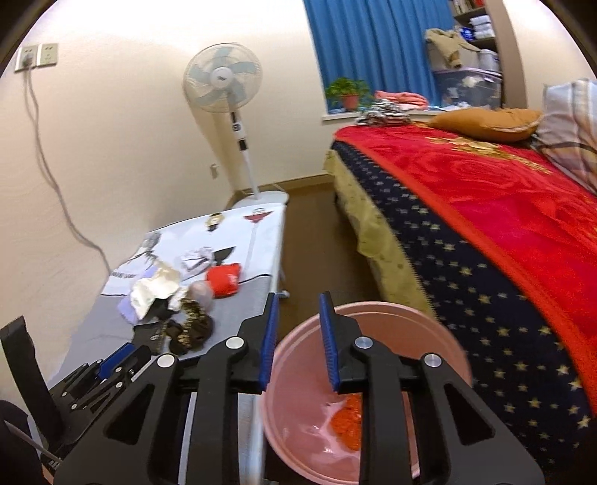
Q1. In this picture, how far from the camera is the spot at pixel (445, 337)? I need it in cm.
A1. The spot at pixel (445, 337) is at a depth of 23.4 cm.

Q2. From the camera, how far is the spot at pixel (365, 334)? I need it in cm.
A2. Relative to the camera, the spot at pixel (365, 334) sits at a depth of 32.0 cm.

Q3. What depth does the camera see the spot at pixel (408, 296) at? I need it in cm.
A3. From where the picture was taken, the spot at pixel (408, 296) is about 35.4 cm away.

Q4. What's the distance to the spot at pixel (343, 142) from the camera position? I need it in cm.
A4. The z-distance from the camera to the spot at pixel (343, 142) is 81.1 cm.

